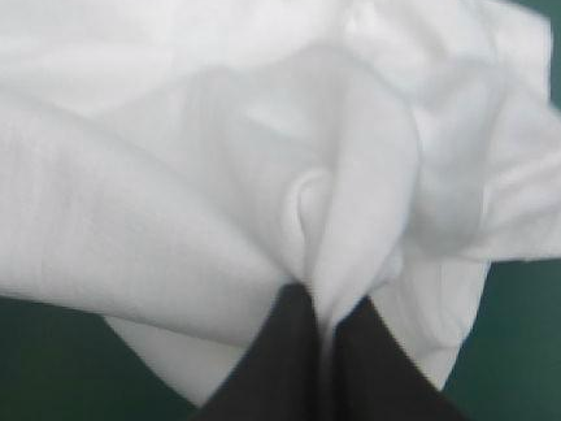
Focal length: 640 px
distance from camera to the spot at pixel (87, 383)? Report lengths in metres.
Roughly 0.254 m.
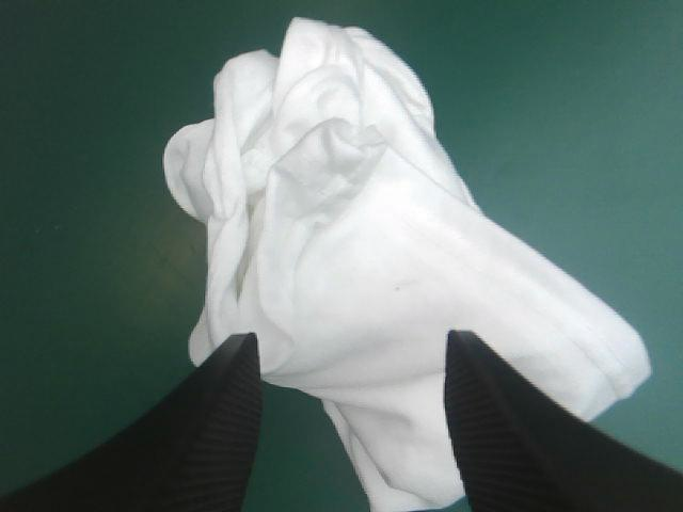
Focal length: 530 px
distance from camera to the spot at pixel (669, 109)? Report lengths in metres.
Roughly 0.240 m.
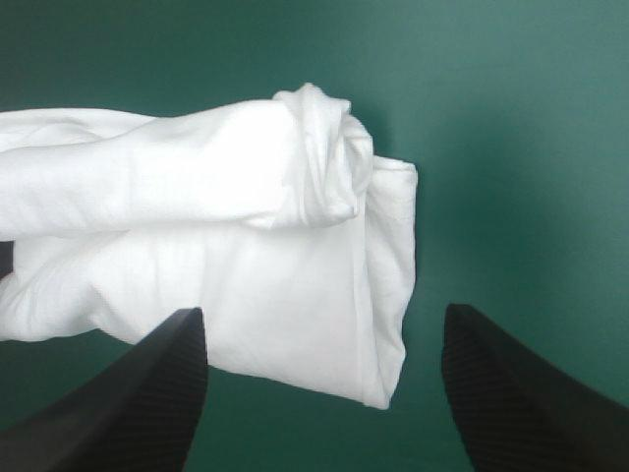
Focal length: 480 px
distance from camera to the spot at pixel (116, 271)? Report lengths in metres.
Roughly 0.226 m.
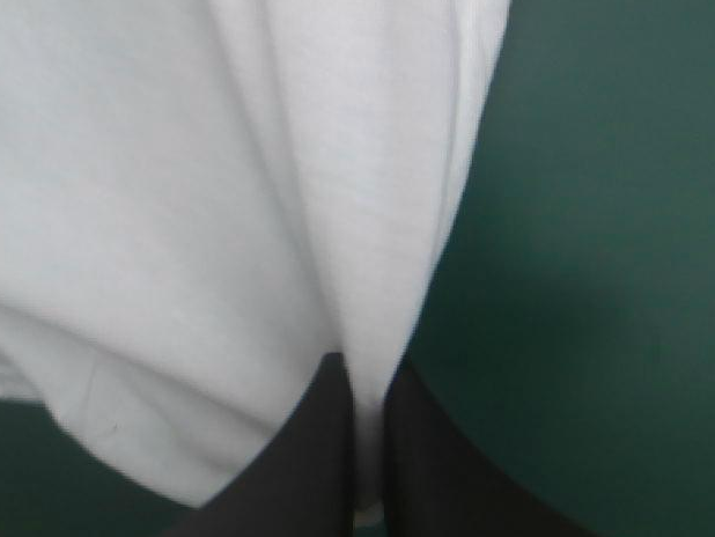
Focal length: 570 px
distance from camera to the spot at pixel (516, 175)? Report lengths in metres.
Roughly 0.160 m.
